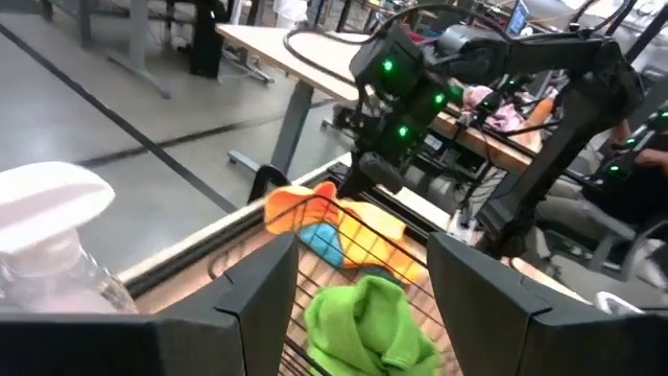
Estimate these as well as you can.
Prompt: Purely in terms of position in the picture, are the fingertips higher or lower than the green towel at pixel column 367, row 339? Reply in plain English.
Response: In the picture, the fingertips appear higher than the green towel at pixel column 367, row 339.

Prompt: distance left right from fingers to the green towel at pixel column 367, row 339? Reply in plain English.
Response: Measured left/right from the fingertips, the green towel sits 0.9in right.

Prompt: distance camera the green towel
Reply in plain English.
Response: From the viewpoint of this photo, the green towel is 14.2in away.

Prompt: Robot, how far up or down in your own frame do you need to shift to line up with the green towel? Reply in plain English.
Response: On the wrist cam picture, the green towel is away from where the fingers aim, vertically, by 8.6in down.

